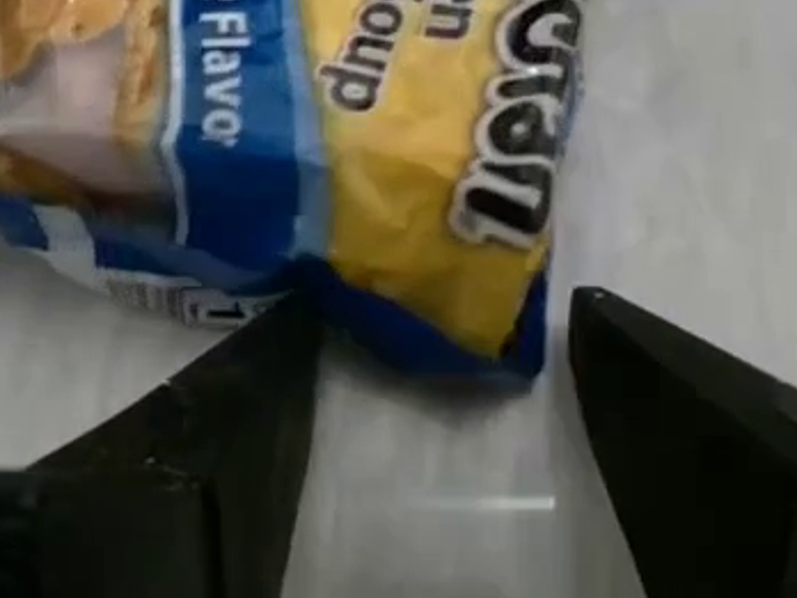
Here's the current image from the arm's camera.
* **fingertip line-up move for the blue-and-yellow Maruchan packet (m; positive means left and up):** 0.028, 0.039
